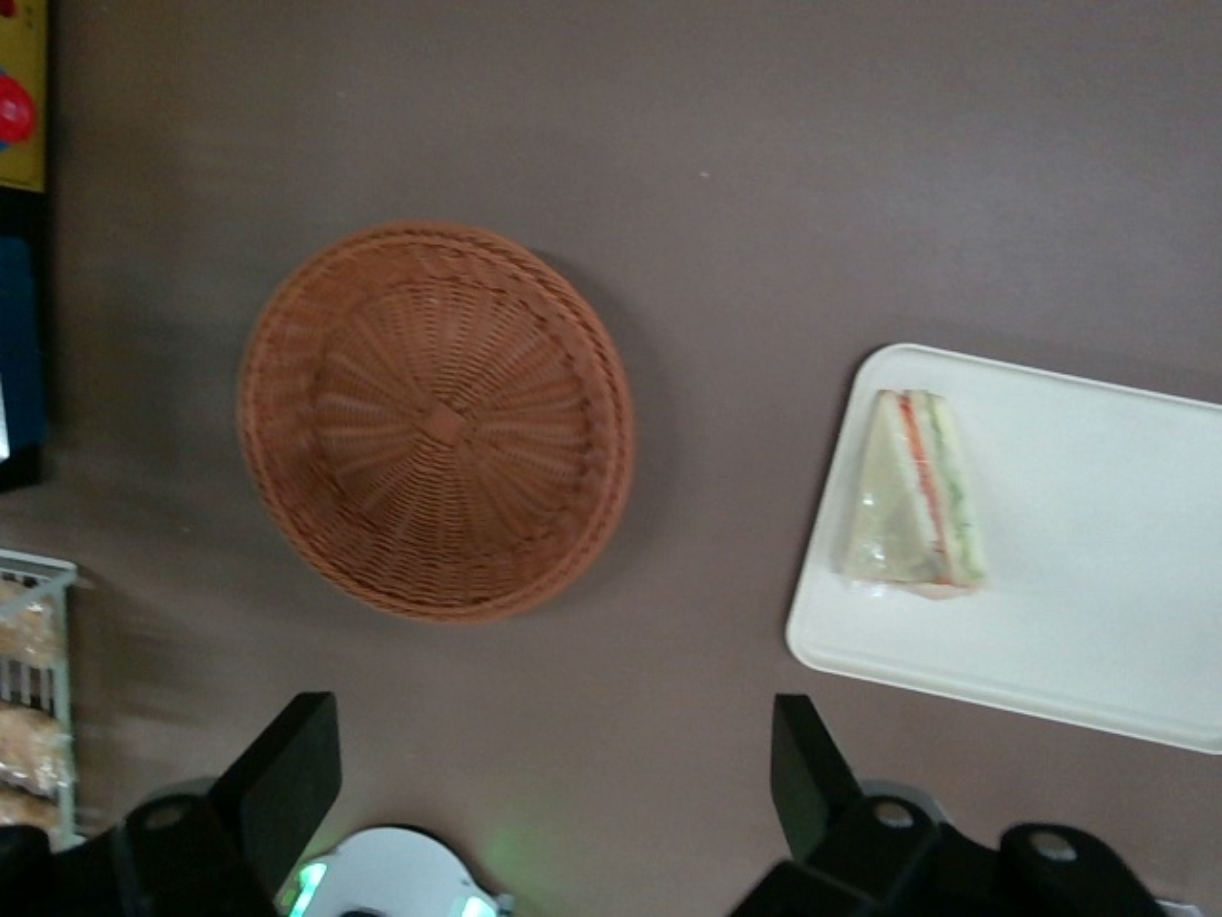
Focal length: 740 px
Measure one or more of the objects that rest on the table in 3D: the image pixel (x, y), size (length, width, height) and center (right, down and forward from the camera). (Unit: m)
1. brown wicker basket: [434, 417]; [0.284, 0.283, 0.056]; [-0.126, -0.024, 0.557] m

